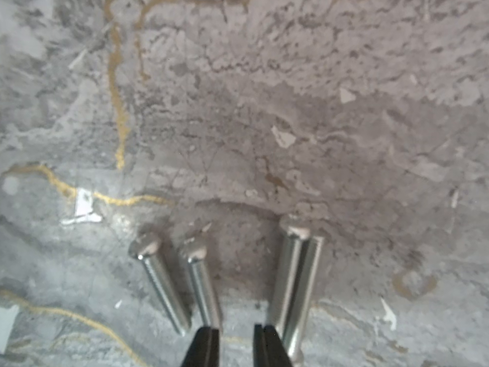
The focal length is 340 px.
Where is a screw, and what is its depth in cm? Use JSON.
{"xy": [143, 250], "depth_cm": 10.0}
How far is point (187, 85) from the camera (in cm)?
8.8
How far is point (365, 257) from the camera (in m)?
0.10
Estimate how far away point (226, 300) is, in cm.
10.7
